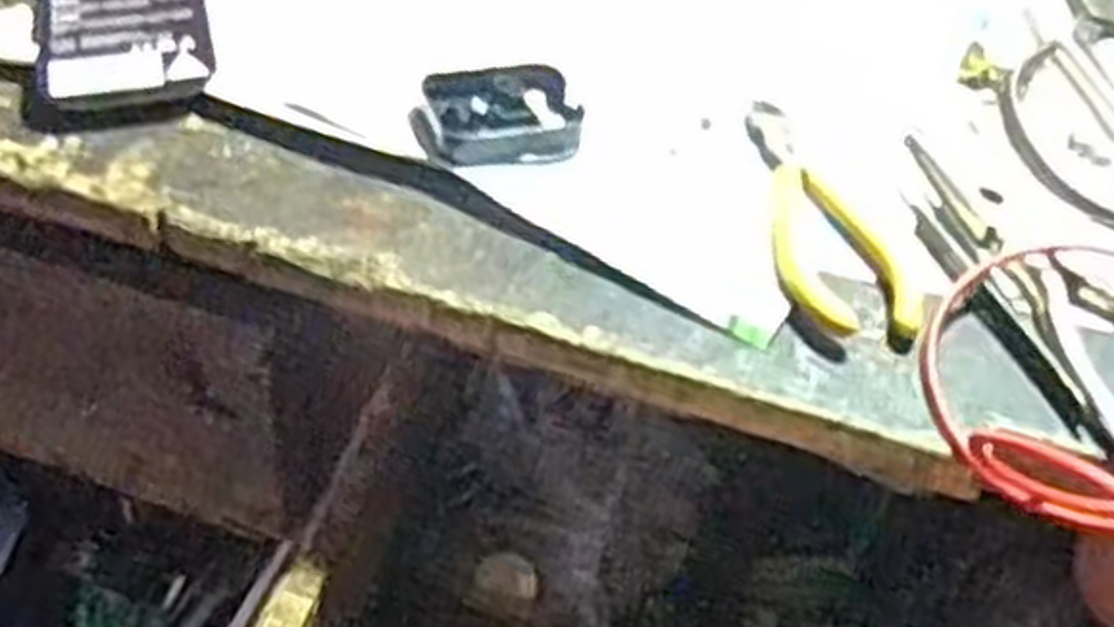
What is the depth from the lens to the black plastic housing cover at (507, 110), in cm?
44.2
